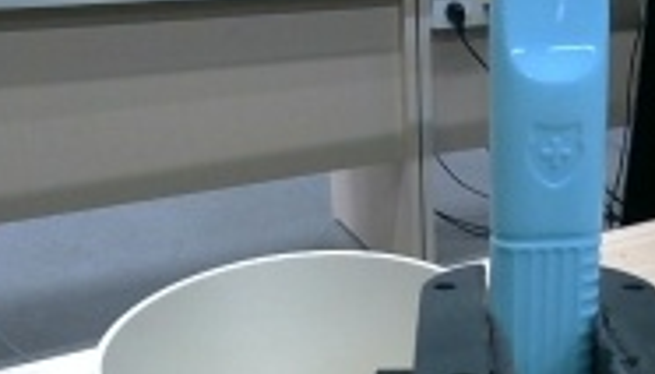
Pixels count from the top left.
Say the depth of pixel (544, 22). ~3.2 in.
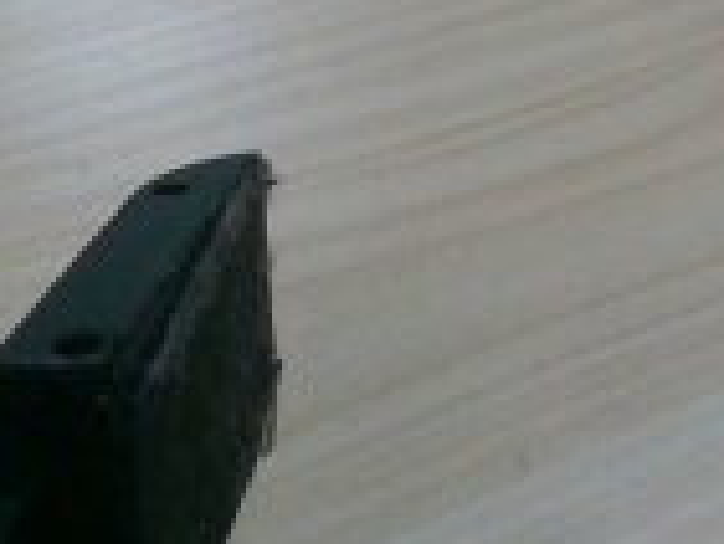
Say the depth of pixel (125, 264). ~3.2 in.
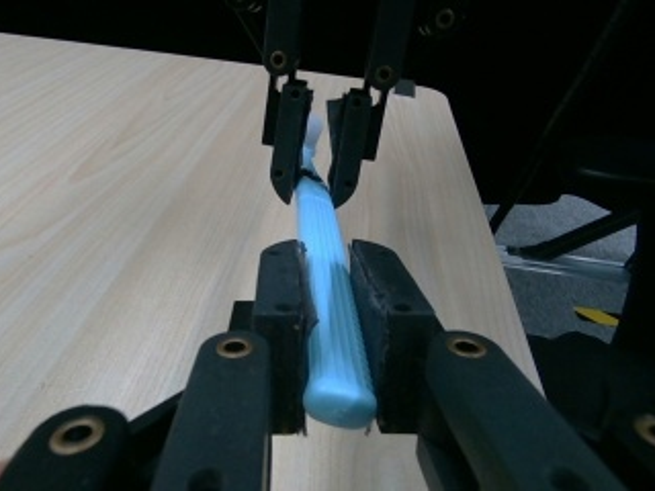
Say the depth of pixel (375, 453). ~6.1 in.
